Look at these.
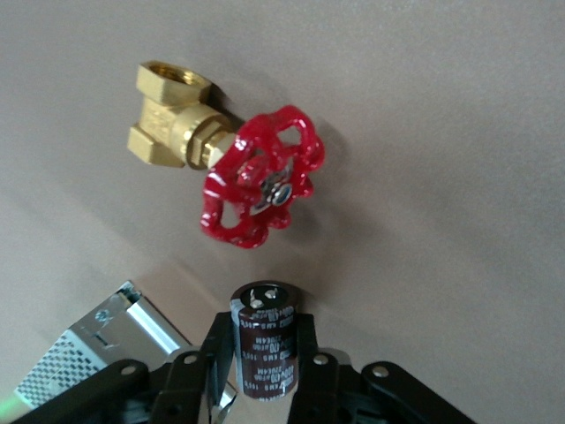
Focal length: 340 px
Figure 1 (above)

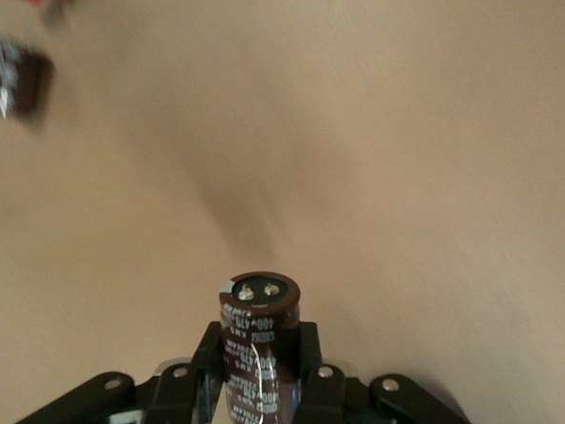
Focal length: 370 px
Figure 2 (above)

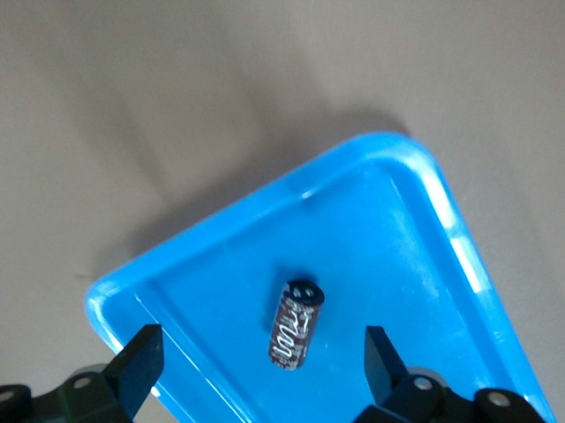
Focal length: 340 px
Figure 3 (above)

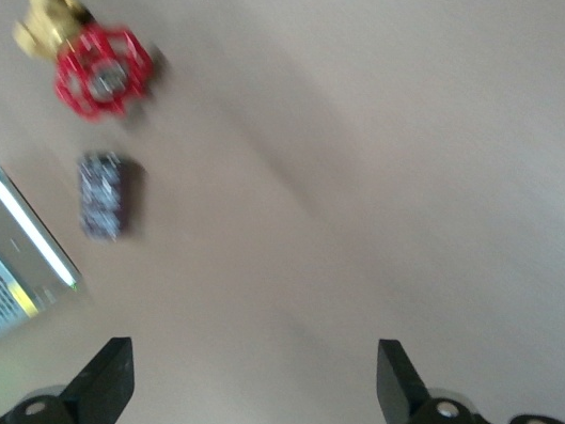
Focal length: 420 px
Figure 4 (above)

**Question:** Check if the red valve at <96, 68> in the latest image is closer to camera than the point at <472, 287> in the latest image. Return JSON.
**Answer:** {"value": true}

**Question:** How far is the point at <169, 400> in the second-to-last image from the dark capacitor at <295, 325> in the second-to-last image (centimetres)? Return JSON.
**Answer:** {"value_cm": 13.3}

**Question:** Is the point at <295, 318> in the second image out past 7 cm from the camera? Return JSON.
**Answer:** {"value": true}

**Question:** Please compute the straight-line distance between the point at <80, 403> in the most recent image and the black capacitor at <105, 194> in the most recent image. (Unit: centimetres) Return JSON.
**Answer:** {"value_cm": 15.1}

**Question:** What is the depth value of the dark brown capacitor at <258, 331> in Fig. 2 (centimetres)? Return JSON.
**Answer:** {"value_cm": 12.6}

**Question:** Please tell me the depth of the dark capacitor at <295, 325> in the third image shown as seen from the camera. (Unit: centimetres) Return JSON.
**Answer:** {"value_cm": 23.4}

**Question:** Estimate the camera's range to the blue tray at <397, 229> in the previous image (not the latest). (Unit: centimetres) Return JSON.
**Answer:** {"value_cm": 22.7}

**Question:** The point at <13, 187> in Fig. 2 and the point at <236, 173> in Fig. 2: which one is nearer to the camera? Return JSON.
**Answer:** {"value": "point at <236, 173> in Fig. 2"}

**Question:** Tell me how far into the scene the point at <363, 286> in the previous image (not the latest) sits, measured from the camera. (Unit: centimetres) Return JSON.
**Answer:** {"value_cm": 24.7}

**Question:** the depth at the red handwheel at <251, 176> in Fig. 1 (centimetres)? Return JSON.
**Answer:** {"value_cm": 9.8}

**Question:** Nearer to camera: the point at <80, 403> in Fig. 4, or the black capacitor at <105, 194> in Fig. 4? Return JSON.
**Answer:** {"value": "point at <80, 403> in Fig. 4"}

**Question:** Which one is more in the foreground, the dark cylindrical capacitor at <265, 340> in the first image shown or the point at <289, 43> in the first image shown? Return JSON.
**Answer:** {"value": "point at <289, 43> in the first image shown"}

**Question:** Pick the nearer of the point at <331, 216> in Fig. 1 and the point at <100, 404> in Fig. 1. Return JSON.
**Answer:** {"value": "point at <100, 404> in Fig. 1"}

